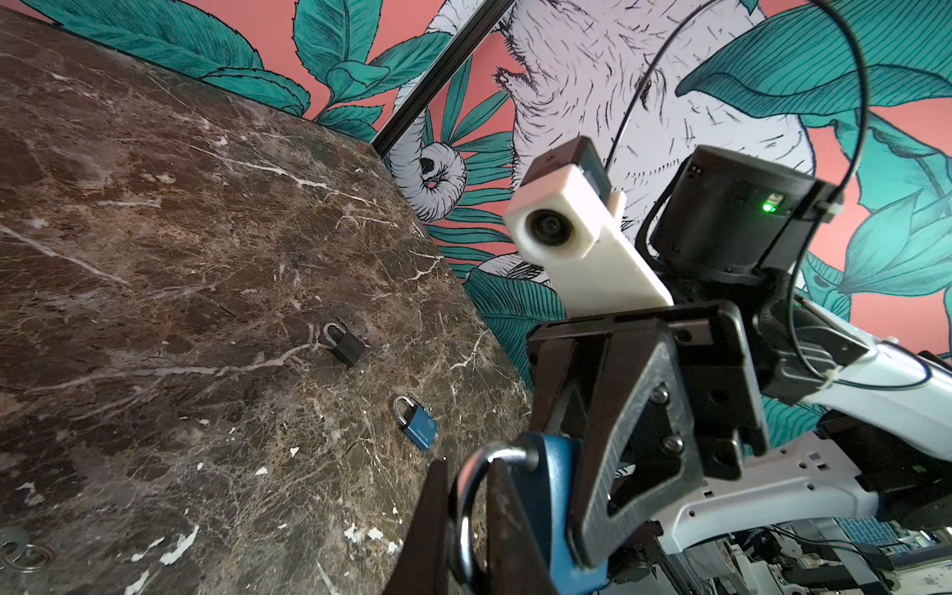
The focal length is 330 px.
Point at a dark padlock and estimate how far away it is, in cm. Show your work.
Location: (348, 348)
Edge pixels: (324, 326), (360, 357)
Size in the image = sqrt((360 - 324)**2 + (357 - 326)**2) = 48 px
Physical size ~ 5.3 cm
Depth = focal length * physical size / size in the image = 330 * 5.3 / 48 = 36.4 cm
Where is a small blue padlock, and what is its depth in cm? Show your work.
Location: (418, 424)
Edge pixels: (395, 399), (433, 442)
Size in the image = sqrt((433 - 395)**2 + (442 - 399)**2) = 57 px
Physical size ~ 6.5 cm
Depth = focal length * physical size / size in the image = 330 * 6.5 / 57 = 37.6 cm
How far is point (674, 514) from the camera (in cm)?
36.9
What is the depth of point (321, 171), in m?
0.54
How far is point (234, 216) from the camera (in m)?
0.37
